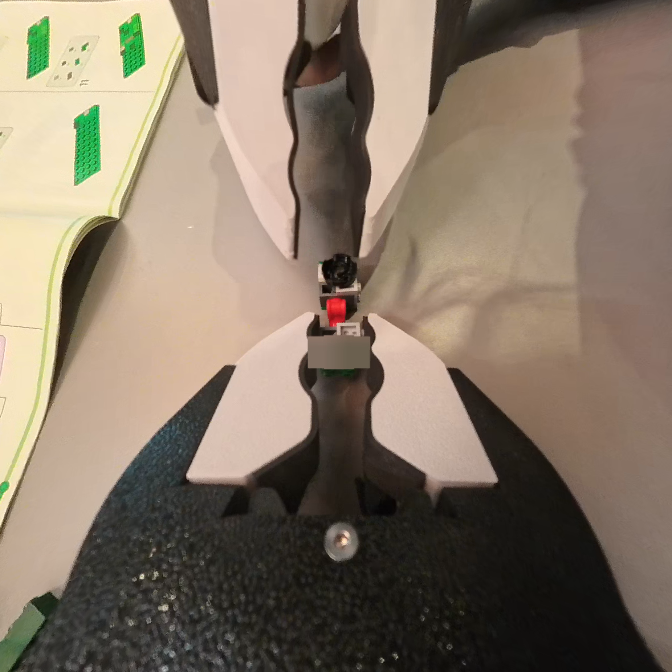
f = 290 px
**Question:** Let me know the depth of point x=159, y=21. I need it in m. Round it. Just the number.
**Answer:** 0.23

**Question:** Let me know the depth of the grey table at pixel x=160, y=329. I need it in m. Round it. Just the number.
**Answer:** 0.16

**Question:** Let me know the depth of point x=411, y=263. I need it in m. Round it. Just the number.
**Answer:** 0.15

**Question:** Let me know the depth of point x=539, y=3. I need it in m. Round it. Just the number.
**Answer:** 0.20

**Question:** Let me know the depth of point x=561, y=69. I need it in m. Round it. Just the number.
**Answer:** 0.18

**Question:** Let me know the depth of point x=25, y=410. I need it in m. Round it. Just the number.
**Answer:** 0.15

